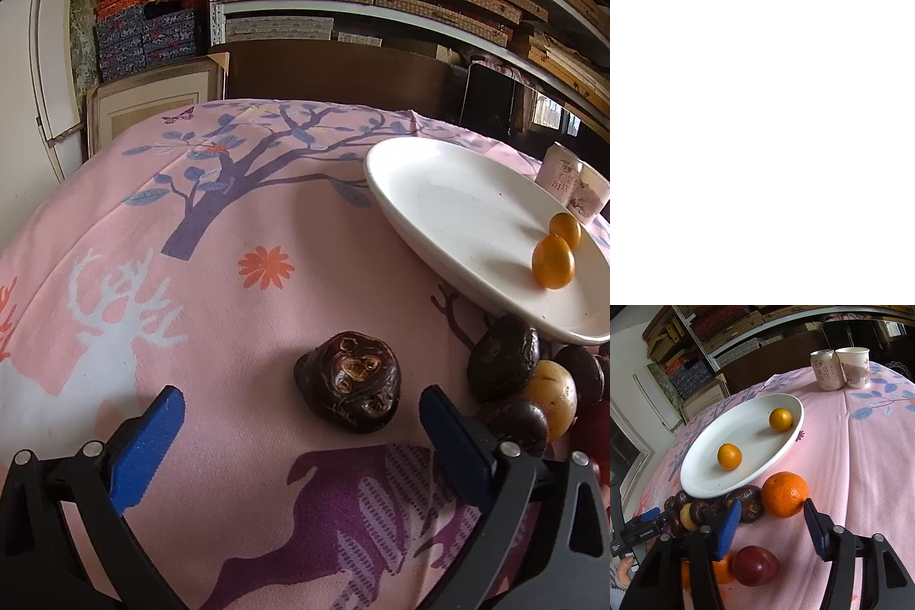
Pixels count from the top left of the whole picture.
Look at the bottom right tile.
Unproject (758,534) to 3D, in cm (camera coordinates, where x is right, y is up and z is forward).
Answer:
(-0.5, -8.3, 14.1)

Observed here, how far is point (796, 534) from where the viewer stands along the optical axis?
121 millimetres

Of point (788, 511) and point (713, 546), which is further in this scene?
point (788, 511)

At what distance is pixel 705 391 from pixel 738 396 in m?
0.866

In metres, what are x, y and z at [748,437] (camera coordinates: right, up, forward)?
(-0.027, 0.039, 0.271)

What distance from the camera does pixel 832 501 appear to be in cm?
12.5

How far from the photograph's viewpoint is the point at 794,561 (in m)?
0.103

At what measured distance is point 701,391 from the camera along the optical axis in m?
1.165

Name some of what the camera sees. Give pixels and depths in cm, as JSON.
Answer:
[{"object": "orange", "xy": [784, 494], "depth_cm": 12.1}]

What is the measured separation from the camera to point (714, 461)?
271mm

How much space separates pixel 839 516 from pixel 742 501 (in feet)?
0.315

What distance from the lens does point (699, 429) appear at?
0.487 metres

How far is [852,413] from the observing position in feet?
0.617

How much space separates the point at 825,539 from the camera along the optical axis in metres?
0.065

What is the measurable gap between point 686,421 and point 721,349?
82.9cm

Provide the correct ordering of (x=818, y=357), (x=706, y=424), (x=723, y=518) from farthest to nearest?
(x=706, y=424), (x=818, y=357), (x=723, y=518)

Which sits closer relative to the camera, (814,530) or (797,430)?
(814,530)

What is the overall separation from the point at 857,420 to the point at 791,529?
175 mm
